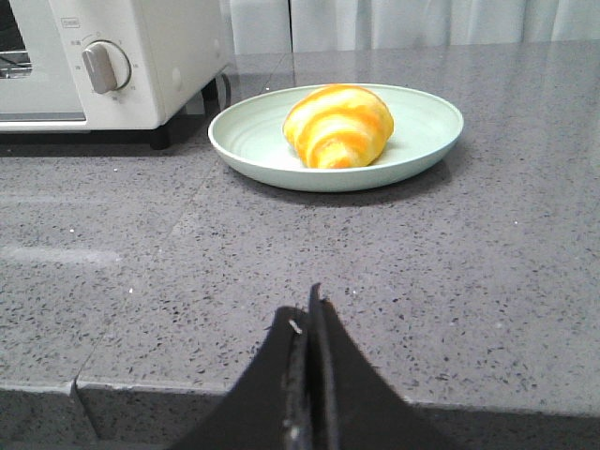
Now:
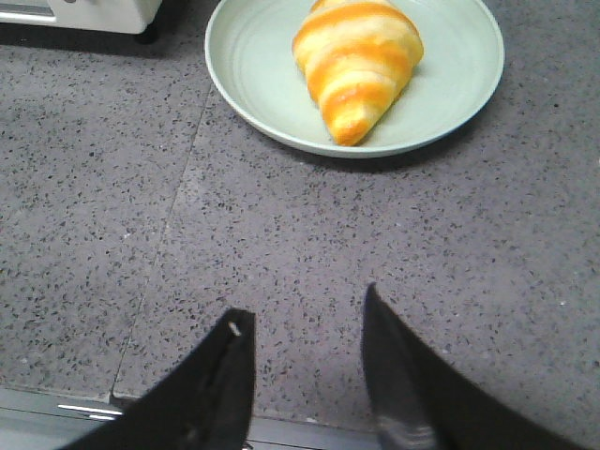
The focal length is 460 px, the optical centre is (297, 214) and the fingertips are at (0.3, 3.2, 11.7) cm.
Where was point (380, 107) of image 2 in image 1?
[360, 153]
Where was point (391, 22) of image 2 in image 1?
[362, 94]
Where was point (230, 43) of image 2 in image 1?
[231, 138]
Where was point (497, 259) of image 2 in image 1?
[492, 253]
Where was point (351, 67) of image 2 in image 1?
[331, 123]
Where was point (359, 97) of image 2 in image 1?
[339, 141]
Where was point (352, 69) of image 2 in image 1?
[332, 124]
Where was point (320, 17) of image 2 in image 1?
[304, 99]
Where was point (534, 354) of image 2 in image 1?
[553, 321]
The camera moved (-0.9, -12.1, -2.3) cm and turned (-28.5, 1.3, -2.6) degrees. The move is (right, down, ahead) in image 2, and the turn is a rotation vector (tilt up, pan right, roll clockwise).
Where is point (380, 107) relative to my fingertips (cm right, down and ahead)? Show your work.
In image 1: (360, 153)
Lens distortion: small
Corrected for the turn = (360, 153) rotated by (28.5, -1.3, 2.6) degrees = (371, -116)
Parallax in y = -116 - 107 = -223 px
Pixels from centre = -116 - 214 = -330 px
Depth = (focal length · move down - pixels from centre · move ahead) / parallax = (460 · (-12.1) - (-330) · (-2.3)) / (-223) = (-5566 - 759) / (-223) = -6325 / (-223) = 28.4 cm
Right of the camera = (x - centre x) · depth / focal length = (380 - 297) · 28.4 / 460 = 5.1 cm
Down from the camera = (y - centre y) · depth / focal length = (107 - 214) · 28.4 / 460 = -6.6 cm
From the fingertips = (right, down, depth) - fingertips = (5.1, -6.6, 28.4) - (0.3, 3.2, 11.7) = (4.8, -9.8, 16.7) cm
Would the fingertips close on that exact spot? no
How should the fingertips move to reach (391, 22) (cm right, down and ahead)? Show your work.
In image 1: (362, 94)
Lens distortion: small
Corrected for the turn = (362, 94) rotated by (28.5, -1.3, 2.6) degrees = (384, -211)
Parallax in y = -211 - 22 = -233 px
Pixels from centre = -211 - 214 = -425 px
Depth = (focal length · move down - pixels from centre · move ahead) / parallax = (460 · (-12.1) - (-425) · (-2.3)) / (-233) = (-5566 - 977.5) / (-233) = -6543.5 / (-233) = 28.1 cm
Right of the camera = (x - centre x) · depth / focal length = (391 - 297) · 28.1 / 460 = 5.7 cm
Down from the camera = (y - centre y) · depth / focal length = (22 - 214) · 28.1 / 460 = -11.7 cm
From the fingertips = (right, down, depth) - fingertips = (5.7, -11.7, 28.1) - (0.3, 3.2, 11.7) = (5.4, -14.9, 16.4) cm
Would the fingertips close on that exact spot? no
